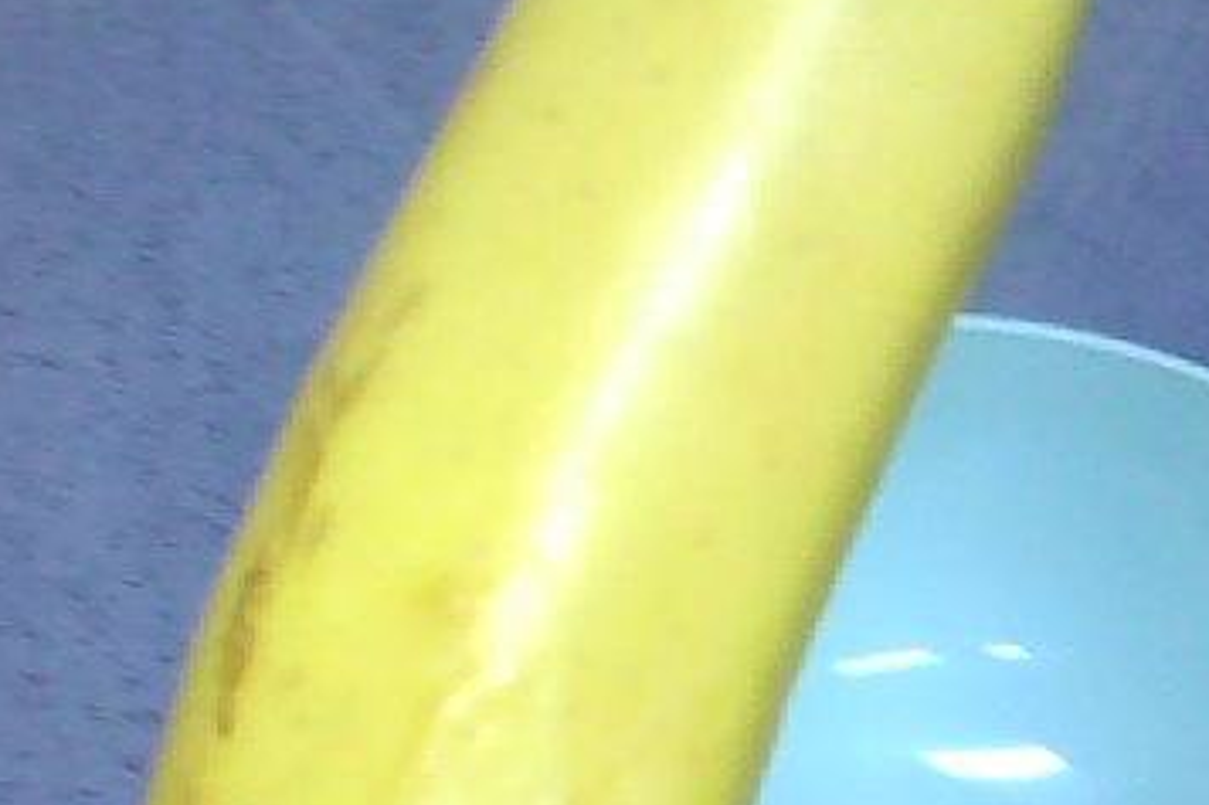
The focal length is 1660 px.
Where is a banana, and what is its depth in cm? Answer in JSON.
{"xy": [545, 538], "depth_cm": 9.9}
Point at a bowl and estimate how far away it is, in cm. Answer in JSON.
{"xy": [1135, 799], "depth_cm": 34.7}
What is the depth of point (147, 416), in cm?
42.0
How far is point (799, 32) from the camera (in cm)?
10.5
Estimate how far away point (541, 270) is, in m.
0.103
